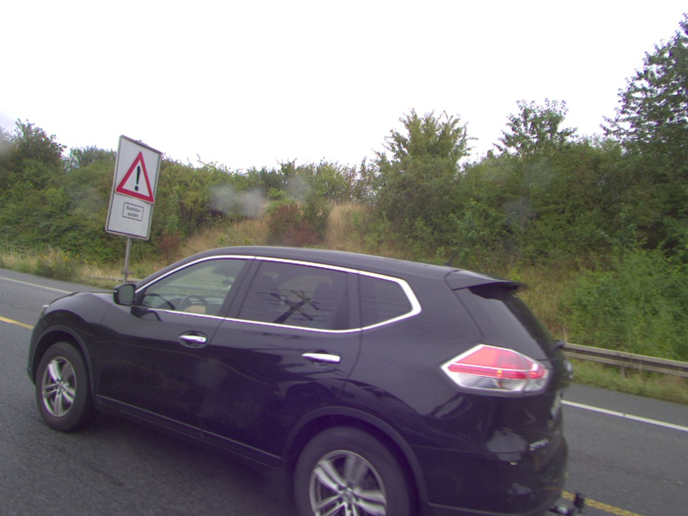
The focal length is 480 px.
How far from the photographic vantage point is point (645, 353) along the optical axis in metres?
11.9

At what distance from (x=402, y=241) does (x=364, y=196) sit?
1082 centimetres

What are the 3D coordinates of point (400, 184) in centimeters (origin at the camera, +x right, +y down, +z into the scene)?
(251, -312, 2181)

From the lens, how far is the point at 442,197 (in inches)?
921

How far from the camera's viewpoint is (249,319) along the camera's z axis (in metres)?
3.28

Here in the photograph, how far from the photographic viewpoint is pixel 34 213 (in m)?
32.1

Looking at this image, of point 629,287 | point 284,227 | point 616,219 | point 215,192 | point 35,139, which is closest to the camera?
point 629,287

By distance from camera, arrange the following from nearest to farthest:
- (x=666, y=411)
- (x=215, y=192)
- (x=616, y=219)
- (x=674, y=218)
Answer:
(x=666, y=411) → (x=674, y=218) → (x=616, y=219) → (x=215, y=192)

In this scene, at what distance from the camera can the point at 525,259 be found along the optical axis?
18.8 m

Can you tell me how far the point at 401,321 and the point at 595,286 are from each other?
15749 millimetres

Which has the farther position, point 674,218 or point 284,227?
point 284,227

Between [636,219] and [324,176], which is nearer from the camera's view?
[636,219]

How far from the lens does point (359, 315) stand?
13.4 ft

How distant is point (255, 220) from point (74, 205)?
38.6 ft

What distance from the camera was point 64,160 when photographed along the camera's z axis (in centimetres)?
3750

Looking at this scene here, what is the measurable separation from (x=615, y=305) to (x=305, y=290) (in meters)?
13.8

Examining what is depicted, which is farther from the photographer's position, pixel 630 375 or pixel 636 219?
pixel 636 219

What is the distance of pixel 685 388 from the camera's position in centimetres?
1027

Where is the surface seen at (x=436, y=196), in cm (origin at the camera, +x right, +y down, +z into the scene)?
(415, -266, 2214)

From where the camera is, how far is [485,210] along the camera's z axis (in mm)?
21272

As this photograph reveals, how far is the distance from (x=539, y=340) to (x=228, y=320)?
1949mm

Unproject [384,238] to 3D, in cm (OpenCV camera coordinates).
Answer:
(176, -80, 2125)

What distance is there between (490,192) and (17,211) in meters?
31.1
